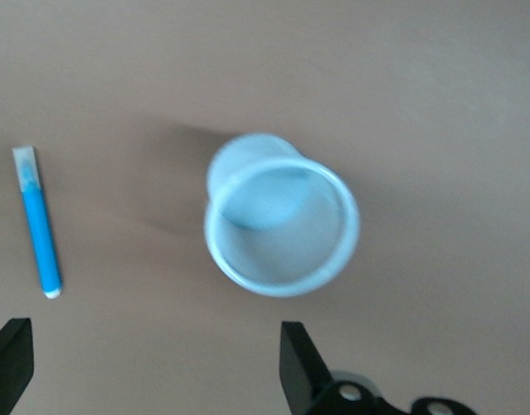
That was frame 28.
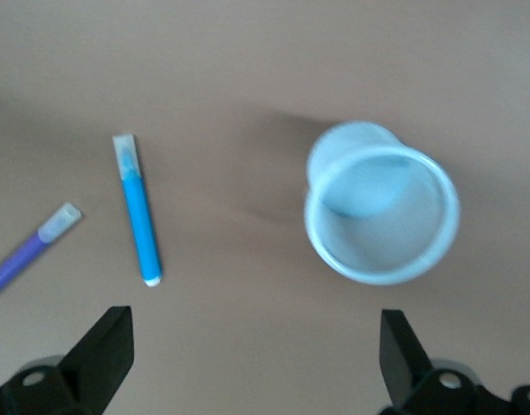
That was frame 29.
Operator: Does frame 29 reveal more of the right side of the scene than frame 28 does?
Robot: no
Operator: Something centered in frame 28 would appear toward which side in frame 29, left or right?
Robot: right
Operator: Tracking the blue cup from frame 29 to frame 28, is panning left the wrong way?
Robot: no
